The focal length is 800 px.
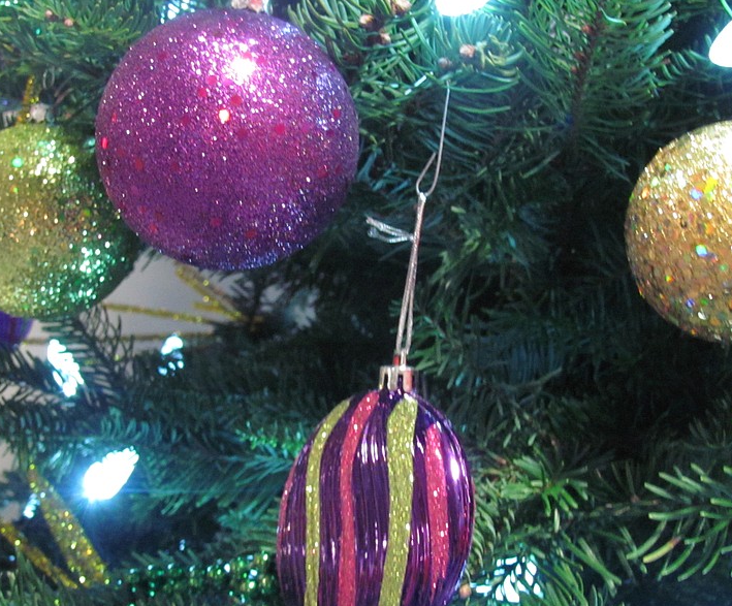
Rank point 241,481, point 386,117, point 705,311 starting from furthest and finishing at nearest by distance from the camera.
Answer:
point 241,481 > point 386,117 > point 705,311

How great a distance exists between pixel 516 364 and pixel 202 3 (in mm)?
255

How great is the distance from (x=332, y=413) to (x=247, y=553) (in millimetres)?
132

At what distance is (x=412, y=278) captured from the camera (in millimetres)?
358

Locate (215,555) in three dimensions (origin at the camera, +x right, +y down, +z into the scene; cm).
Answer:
(-9, 15, 46)

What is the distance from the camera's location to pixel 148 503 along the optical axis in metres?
0.52

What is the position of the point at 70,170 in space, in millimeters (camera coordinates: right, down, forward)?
(-139, -62, 382)

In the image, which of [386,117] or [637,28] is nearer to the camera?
[637,28]

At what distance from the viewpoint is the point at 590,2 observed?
1.01 feet

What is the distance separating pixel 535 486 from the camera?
369 mm

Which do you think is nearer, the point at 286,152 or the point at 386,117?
the point at 286,152

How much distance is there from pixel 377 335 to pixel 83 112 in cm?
24

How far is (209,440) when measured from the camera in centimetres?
50

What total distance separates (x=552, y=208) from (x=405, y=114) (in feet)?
0.36

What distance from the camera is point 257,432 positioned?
45 cm

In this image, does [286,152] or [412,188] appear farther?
[412,188]

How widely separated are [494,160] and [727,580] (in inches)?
9.5

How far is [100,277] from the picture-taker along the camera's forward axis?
39 centimetres

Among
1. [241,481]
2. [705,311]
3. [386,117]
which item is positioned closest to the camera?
[705,311]

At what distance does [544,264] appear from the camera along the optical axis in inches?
18.4

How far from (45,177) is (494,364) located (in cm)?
25

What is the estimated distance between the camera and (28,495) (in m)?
0.62

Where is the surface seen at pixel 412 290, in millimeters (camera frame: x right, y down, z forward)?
(21, -6, 366)
